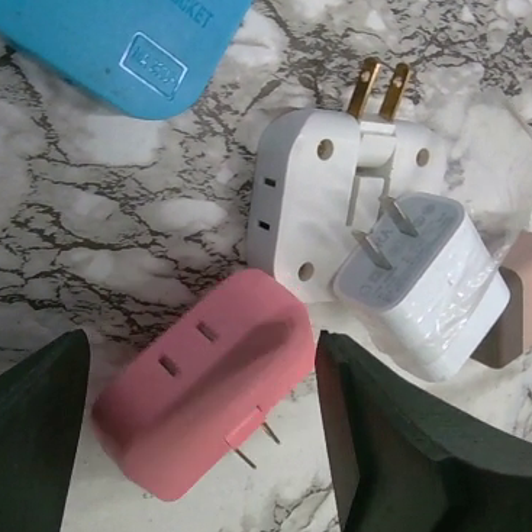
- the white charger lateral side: Right.
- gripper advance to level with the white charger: 1.7 cm.
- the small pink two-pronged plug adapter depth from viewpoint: 15.2 cm.
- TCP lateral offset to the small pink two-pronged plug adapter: Left 0.2 cm.
